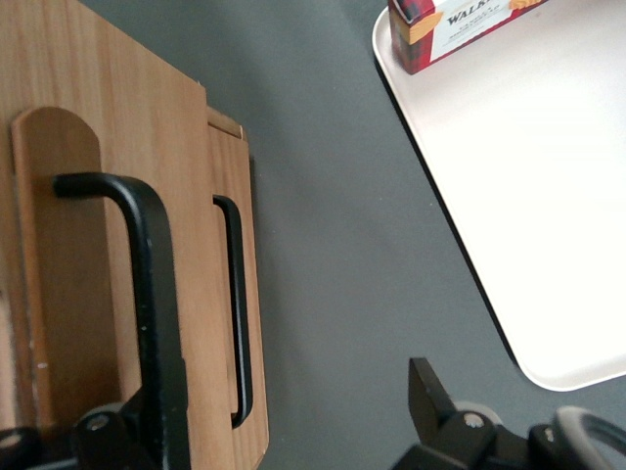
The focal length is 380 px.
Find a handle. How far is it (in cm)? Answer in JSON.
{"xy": [225, 203], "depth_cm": 26.3}
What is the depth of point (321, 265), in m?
0.38
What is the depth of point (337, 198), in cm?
37.3
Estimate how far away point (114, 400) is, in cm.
14.1
